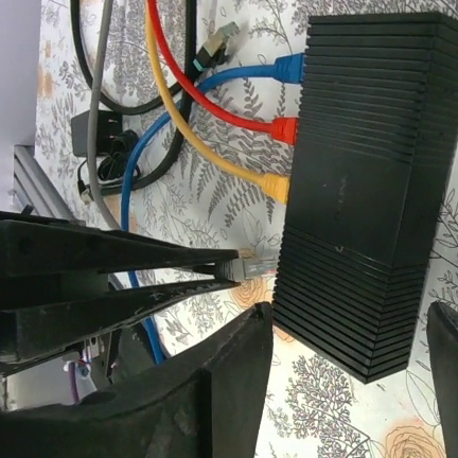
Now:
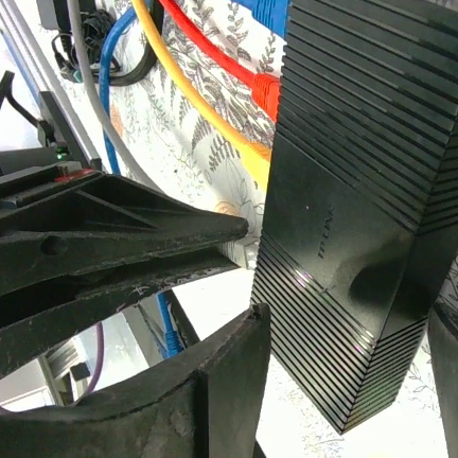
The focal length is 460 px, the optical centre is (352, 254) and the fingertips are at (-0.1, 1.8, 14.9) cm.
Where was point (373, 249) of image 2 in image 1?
[380, 191]
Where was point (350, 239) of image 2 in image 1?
[360, 192]
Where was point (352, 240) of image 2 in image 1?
[362, 192]
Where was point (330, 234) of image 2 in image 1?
[344, 197]
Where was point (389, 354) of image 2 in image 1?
[402, 290]
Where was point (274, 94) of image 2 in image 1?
[290, 125]
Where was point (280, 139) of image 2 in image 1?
[301, 143]
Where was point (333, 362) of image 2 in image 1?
[350, 313]
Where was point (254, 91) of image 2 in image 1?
[273, 131]
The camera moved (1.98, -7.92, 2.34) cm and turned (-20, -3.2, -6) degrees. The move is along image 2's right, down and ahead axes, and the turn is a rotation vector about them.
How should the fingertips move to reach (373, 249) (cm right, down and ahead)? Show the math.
In image 1: (380, 191)
Lens distortion: small
Corrected for the turn = (380, 191) rotated by (20, 3.2, 6) degrees = (427, 16)
Shift in y = 16 - 249 = -233 px
Pixels from centre = 16 - 254 = -238 px
Depth = (focal length · move down - pixels from centre · move ahead) / shift = (460 · (-7.92) - (-238) · 2.34) / (-233) = (-3643.2 - (-556.92)) / (-233) = -3086.28 / (-233) = 13.2 cm
Right of the camera = (x - centre x) · depth / focal length = (373 - 352) · 13.2 / 460 = 0.6 cm
Down from the camera = (y - centre y) · depth / focal length = (249 - 254) · 13.2 / 460 = -0.1 cm
Offset = (right, down, depth) - fingertips = (0.6, -0.1, 13.2) - (-0.1, 1.8, 14.9) = (0.7, -1.9, -1.7) cm
Between the fingers? no
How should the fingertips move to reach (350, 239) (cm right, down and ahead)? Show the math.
In image 1: (360, 192)
Lens distortion: small
Corrected for the turn = (360, 192) rotated by (20, 3.2, 6) degrees = (405, 15)
Shift in y = 15 - 239 = -224 px
Pixels from centre = 15 - 254 = -239 px
Depth = (focal length · move down - pixels from centre · move ahead) / shift = (460 · (-7.92) - (-239) · 2.34) / (-224) = (-3643.2 - (-559.26)) / (-224) = -3083.94 / (-224) = 13.8 cm
Right of the camera = (x - centre x) · depth / focal length = (350 - 352) · 13.8 / 460 = -0.1 cm
Down from the camera = (y - centre y) · depth / focal length = (239 - 254) · 13.8 / 460 = -0.5 cm
Offset = (right, down, depth) - fingertips = (-0.1, -0.5, 13.8) - (-0.1, 1.8, 14.9) = (0.0, -2.3, -1.1) cm
Between the fingers? no
